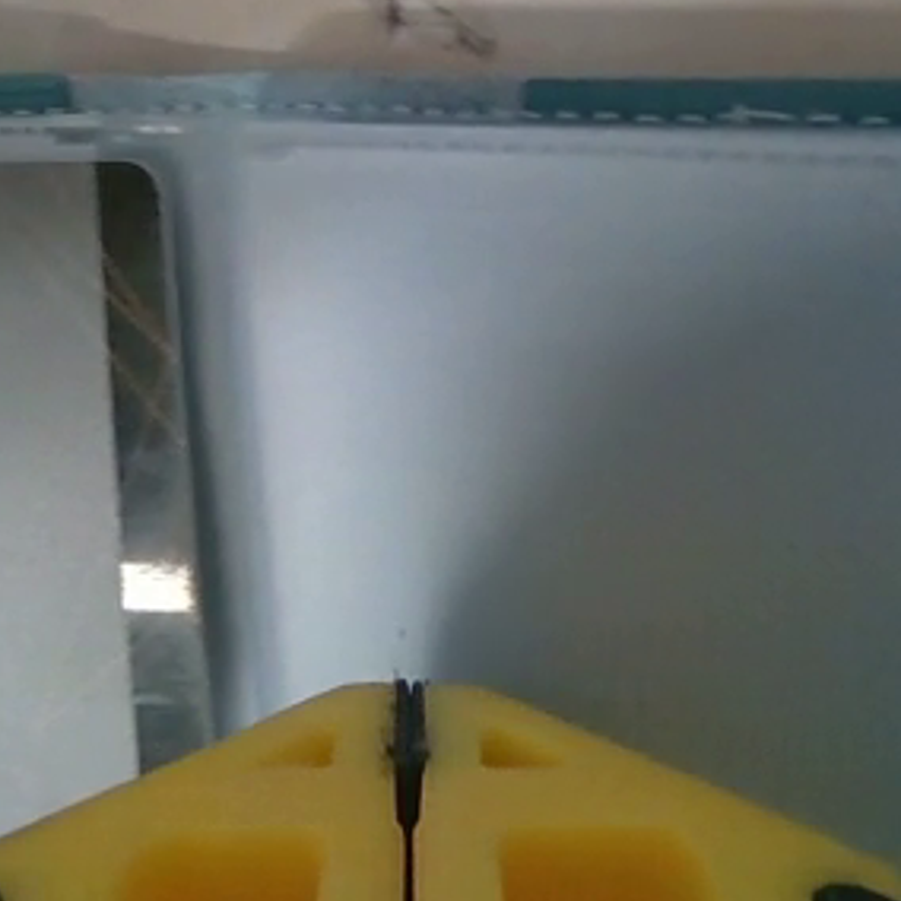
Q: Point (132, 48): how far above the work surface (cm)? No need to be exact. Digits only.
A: 0
